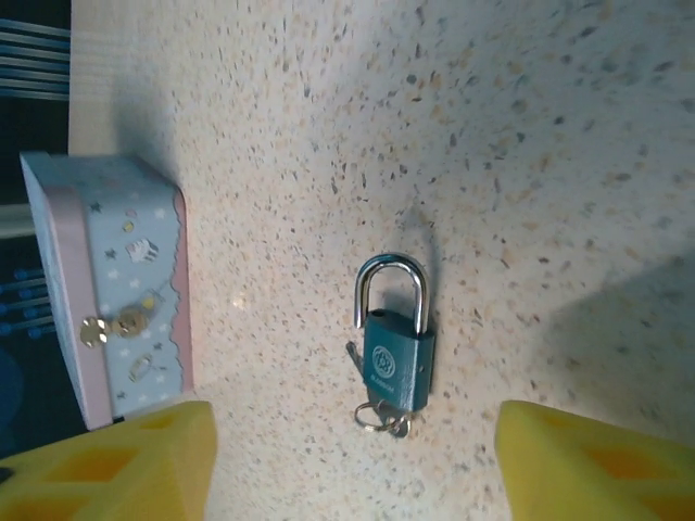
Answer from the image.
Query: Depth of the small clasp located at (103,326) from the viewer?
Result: 10.7 inches
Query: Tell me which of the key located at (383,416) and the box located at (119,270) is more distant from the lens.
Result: the box
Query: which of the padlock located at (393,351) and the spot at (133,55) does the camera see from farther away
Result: the spot at (133,55)
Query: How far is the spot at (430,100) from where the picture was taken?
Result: 4.5 inches
